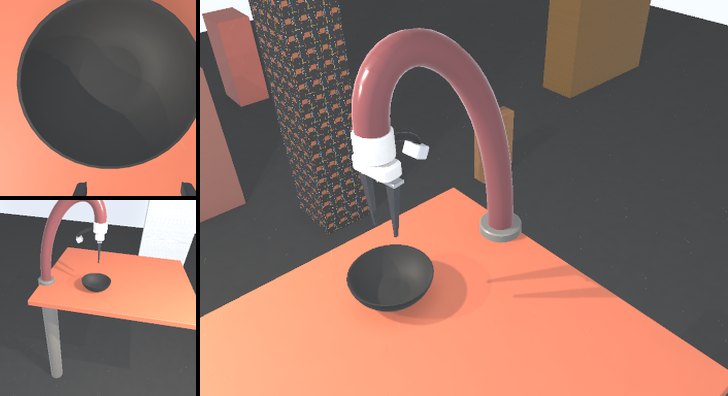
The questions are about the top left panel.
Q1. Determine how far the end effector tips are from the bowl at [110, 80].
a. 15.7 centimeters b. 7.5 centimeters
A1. a

